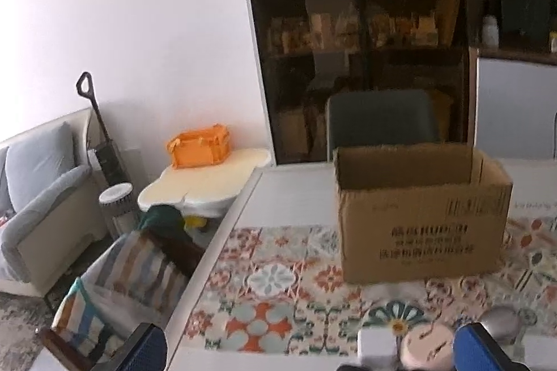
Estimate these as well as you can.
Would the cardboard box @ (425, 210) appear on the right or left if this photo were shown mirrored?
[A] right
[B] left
[B] left

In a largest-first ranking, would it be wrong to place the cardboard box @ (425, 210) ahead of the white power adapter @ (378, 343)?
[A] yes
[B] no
[B] no

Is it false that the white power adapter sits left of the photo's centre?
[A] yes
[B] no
[A] yes

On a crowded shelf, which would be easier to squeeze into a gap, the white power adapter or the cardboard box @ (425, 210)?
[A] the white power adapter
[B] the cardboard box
[A] the white power adapter

